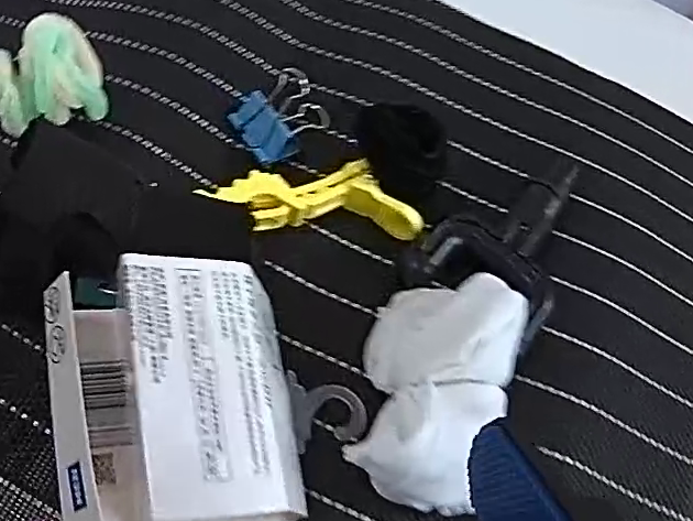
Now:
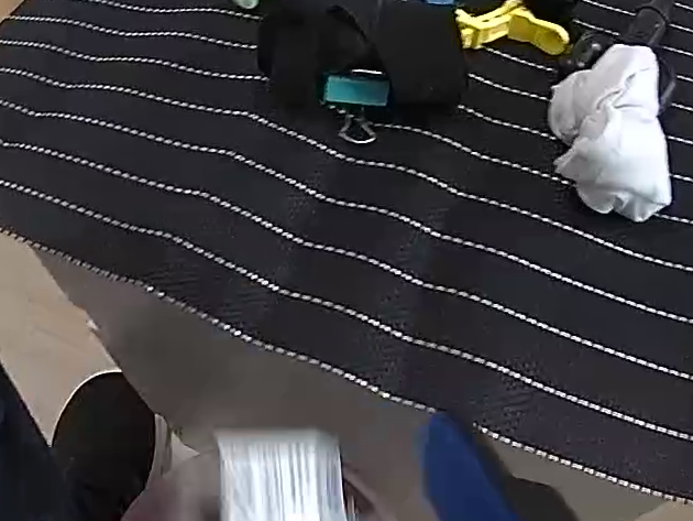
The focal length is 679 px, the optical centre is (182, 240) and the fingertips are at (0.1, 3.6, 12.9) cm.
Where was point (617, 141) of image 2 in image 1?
[431, 446]
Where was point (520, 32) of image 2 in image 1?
[360, 206]
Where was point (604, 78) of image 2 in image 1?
[442, 337]
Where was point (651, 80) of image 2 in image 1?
[510, 339]
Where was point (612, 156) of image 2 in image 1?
[418, 465]
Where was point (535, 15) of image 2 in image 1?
[381, 189]
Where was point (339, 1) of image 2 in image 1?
[82, 202]
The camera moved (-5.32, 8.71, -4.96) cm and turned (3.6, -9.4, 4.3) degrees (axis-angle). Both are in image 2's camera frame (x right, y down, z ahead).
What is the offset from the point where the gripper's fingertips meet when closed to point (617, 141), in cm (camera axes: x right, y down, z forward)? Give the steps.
In image 1: (431, 446)
Lens distortion: too large to triangulate
Depth by eye ≈ 18.7 cm
Right of the camera ≈ 14.2 cm
Down from the camera ≈ -3.2 cm
From the fingertips = (right, down, depth) - fingertips = (14.2, -3.2, 18.7) - (0.1, 3.6, 12.9) = (14.1, -6.8, 5.8) cm
Between the fingers? no
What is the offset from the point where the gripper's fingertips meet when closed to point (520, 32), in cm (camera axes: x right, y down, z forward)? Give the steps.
In image 1: (360, 206)
Lens distortion: too large to triangulate
Depth by eye ≈ 25.9 cm
Right of the camera ≈ 14.7 cm
Down from the camera ≈ -9.0 cm
From the fingertips = (right, down, depth) - fingertips = (14.7, -9.0, 25.9) - (0.1, 3.6, 12.9) = (14.6, -12.6, 13.0) cm
Between the fingers? no
